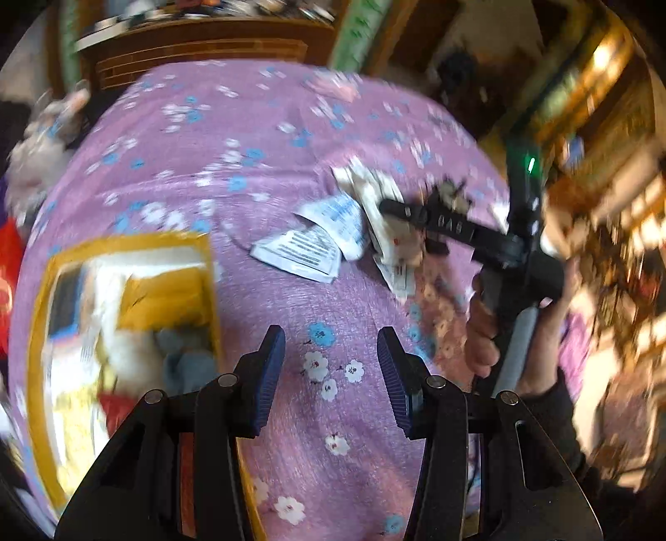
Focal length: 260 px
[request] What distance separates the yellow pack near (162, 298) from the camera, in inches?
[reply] 5.9
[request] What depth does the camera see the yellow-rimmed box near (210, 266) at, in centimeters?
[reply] 17.3
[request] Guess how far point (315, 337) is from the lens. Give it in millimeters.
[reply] 210
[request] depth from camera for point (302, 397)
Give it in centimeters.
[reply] 18.2
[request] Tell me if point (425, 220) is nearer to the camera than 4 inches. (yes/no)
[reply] no
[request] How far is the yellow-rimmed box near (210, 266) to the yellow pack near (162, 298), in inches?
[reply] 1.7
